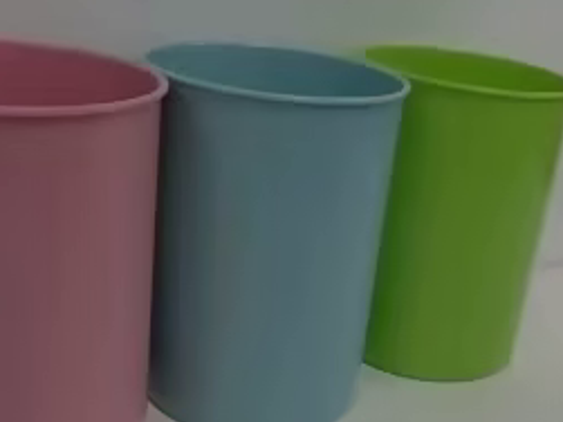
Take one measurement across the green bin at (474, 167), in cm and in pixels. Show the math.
Real span ≈ 26.0 cm
Edges: (471, 54), (471, 378)
Span in pixels = 378 − 54 = 324 px
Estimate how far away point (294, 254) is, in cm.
51.9
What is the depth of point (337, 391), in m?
0.589
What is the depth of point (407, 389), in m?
0.655
